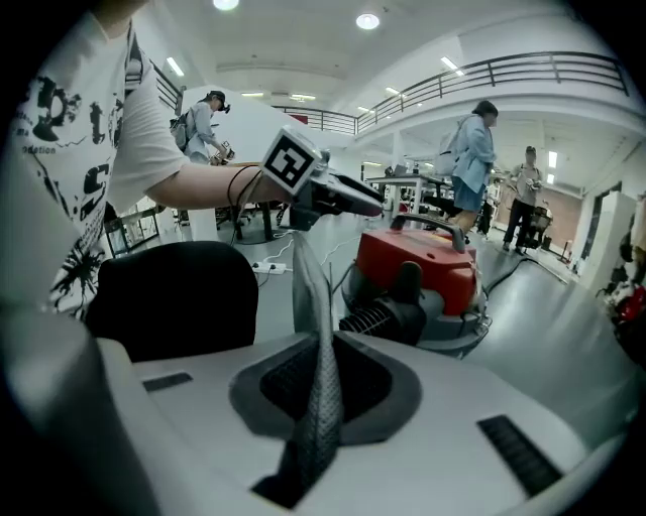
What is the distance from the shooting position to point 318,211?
25.2 cm

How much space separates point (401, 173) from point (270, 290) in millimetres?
2689

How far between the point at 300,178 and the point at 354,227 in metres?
2.099

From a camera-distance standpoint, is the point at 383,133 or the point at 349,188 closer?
the point at 349,188

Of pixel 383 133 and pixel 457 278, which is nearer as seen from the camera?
pixel 457 278

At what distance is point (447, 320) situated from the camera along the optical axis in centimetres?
16.5

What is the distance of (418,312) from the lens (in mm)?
151

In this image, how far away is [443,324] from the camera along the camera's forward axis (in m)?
0.167

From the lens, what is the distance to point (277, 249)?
4.509 ft

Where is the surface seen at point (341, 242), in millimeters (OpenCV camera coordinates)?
(143, -136, 1577)

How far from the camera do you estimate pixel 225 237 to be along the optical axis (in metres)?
1.729

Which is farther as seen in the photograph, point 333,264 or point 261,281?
point 333,264

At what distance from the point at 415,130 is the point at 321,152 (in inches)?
202.64

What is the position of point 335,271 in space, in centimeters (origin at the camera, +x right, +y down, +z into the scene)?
(5.2, 11.1, 103.3)

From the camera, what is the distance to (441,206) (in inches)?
64.41

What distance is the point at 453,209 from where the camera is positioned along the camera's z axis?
1.506m

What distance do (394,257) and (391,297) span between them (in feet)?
0.191

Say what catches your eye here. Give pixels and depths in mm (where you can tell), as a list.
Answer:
- dust bag (312, 301)
- black ribbed inlet (390, 314): 143 mm
